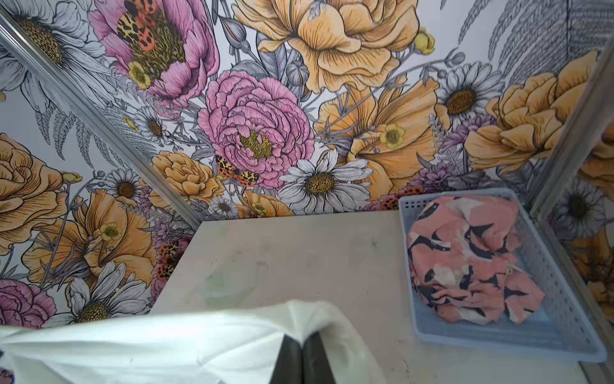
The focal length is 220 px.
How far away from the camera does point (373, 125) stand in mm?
527

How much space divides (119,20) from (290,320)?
2.333 feet

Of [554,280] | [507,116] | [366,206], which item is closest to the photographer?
[554,280]

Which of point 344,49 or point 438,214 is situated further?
point 438,214

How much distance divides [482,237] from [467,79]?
0.320 metres

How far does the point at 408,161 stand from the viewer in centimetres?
57.7

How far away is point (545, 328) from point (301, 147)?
629mm

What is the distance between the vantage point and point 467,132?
493mm

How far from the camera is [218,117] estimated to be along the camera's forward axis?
0.607 meters

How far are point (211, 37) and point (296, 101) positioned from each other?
22.2 centimetres

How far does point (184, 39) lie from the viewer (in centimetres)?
48.4

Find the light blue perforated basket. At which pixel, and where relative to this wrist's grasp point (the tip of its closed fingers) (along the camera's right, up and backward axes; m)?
(544,252), offset (0.472, -0.040, -0.320)

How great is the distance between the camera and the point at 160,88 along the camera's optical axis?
58.1 cm

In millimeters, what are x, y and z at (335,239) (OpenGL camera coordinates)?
(108, -114, -693)

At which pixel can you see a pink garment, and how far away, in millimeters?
(465, 259), 483 millimeters

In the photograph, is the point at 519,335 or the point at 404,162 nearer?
the point at 519,335

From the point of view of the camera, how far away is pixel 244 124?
60.6 centimetres

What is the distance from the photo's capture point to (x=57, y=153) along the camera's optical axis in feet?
1.987

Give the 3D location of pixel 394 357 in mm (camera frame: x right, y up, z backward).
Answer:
(197, -307, -455)
